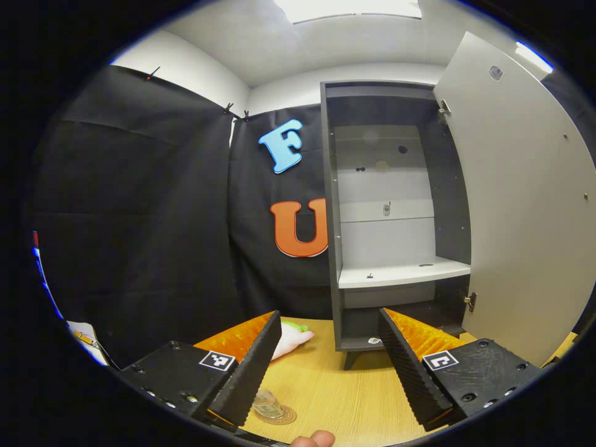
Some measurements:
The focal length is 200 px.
Question: Depth check: which is nearer the camera, the cabinet at x=395, y=218 or the spot at pixel x=497, y=194? Answer in JSON.
Answer: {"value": "spot at pixel x=497, y=194"}

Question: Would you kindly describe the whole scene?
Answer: A fisheye view shows a tall grey cabinet standing on a light wooden surface, with dark fabric hung on the walls around it. A blue letter F and an orange letter U are on the fabric to the left of the cabinet. Two black and orange gripper fingers reach in from the bottom of the view.

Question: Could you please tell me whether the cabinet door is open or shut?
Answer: The cabinet door is wide open.

Question: How far is the spot at pixel x=455, y=248 to the cabinet at x=395, y=218? (in mm) Answer in JSON.
Answer: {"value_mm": 245}

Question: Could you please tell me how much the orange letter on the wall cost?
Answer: I'm sorry, but the photo can't show what the orange letter cost.

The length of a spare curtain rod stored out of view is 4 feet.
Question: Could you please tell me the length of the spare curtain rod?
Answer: It is 4 feet.

Question: Depth of the spot at pixel x=214, y=257 minus depth of the spot at pixel x=455, y=248? (in mm) Answer in JSON.
Answer: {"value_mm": 454}

